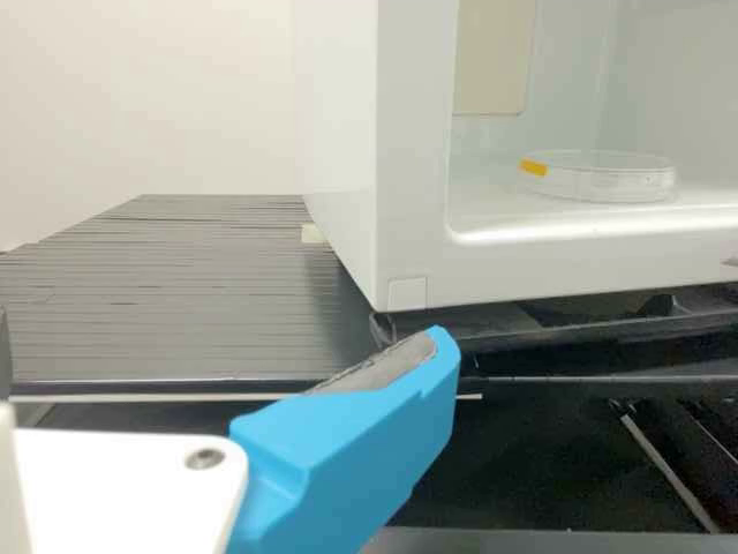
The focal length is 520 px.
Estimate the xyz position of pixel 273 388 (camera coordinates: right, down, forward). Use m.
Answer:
(-0.050, 0.060, 0.277)

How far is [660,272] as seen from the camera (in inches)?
10.58

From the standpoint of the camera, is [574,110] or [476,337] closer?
[476,337]

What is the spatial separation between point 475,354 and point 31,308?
0.998 ft

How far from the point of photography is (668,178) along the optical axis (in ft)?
1.015

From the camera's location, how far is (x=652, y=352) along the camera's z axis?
0.284 metres

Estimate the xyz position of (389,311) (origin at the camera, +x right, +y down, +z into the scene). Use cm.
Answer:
(1.0, 1.7, 25.1)

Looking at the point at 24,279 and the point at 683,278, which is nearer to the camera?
the point at 683,278

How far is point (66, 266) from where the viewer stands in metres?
0.450

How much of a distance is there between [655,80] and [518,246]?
0.315m

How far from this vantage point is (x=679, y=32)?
16.94 inches

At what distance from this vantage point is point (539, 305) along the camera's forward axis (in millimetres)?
287

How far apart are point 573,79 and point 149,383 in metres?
0.473

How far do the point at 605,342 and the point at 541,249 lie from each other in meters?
0.068

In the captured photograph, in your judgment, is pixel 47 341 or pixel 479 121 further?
pixel 479 121

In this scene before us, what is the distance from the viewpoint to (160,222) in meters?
0.609

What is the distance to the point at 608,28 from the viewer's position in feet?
1.656

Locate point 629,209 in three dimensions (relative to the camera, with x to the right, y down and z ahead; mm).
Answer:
(142, -36, 285)

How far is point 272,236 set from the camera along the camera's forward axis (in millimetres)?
548

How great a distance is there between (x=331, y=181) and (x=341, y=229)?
4.0 cm

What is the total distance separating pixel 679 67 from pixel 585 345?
0.948 feet
